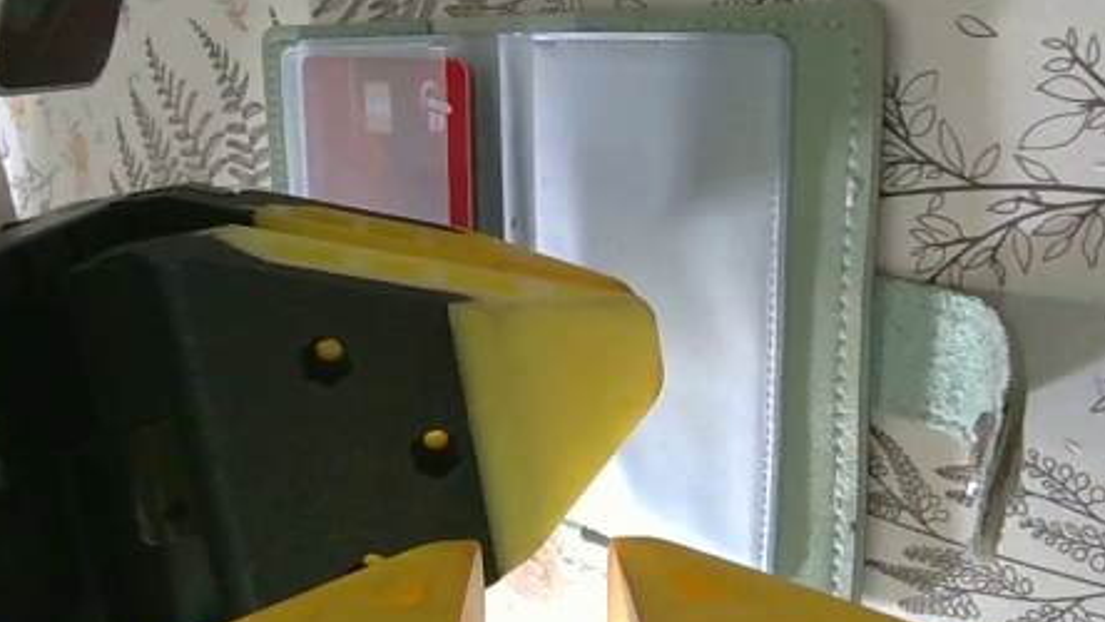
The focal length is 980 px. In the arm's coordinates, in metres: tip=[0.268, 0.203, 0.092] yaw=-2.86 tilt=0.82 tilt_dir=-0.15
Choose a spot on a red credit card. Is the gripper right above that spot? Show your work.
Red credit card: at (391, 115)
Going straight down, the gripper lands at: (897, 394)
Gap right in the image ≈ -0.107 m
Gap up in the image ≈ 0.043 m
Image right, in the arm's axes = (cos(yaw), sin(yaw)) = (cos(-2.86), sin(-2.86)) = (-0.961, -0.278)
Image up, in the arm's axes = (-sin(yaw), cos(yaw)) = (0.278, -0.961)
Move = gap right × image right + gap up × image up = -0.107 × (-0.961, -0.278) + 0.043 × (0.278, -0.961) = (0.115, -0.012) m
New position = tip + move = (0.268, 0.203) + (0.115, -0.012) = (0.383, 0.191) m
Length of the move = √(0.115² + (-0.012)²) = 0.116 m
Lined up (within 0.02 m)? 0.116 ≥ 0.02, so no
